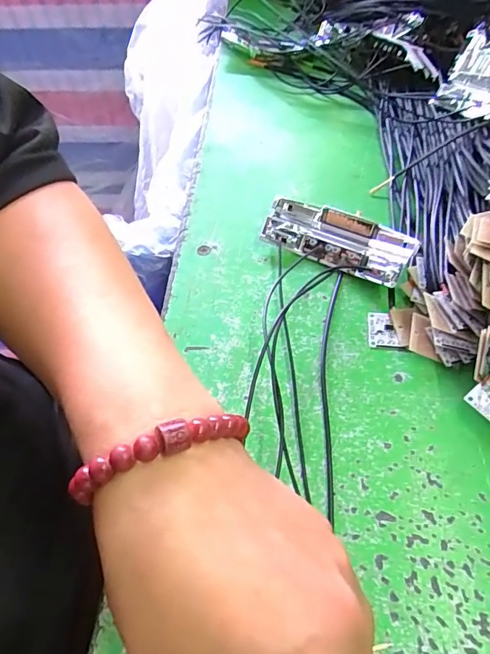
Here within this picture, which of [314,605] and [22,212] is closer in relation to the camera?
[314,605]

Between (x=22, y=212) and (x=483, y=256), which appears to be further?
(x=483, y=256)

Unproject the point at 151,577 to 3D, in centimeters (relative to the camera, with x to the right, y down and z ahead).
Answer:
(-2.7, 7.2, 13.2)

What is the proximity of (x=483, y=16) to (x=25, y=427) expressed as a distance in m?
0.494

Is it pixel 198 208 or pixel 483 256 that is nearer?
pixel 483 256

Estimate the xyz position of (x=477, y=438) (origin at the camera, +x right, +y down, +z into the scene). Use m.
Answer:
(0.121, 0.058, 0.238)

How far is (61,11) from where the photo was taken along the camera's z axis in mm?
790

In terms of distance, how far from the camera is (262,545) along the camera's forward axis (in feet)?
0.458

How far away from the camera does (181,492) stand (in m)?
0.139

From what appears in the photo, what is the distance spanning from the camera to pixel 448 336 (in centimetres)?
25.3

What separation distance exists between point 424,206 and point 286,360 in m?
0.155

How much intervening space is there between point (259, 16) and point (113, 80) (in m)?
0.522

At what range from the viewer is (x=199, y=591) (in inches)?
5.08

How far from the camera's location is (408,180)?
0.335 meters

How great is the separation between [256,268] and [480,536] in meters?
0.196

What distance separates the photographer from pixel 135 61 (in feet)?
2.057

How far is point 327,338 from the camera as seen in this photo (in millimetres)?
274

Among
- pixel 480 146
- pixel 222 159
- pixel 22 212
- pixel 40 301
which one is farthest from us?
pixel 222 159

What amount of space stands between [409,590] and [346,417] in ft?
0.271

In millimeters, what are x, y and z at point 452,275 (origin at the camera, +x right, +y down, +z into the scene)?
(123, -31, 269)

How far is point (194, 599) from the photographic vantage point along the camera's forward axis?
0.422 feet

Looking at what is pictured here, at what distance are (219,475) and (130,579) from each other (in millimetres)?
39

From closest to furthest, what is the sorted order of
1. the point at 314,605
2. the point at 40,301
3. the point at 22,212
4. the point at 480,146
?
the point at 314,605, the point at 40,301, the point at 22,212, the point at 480,146
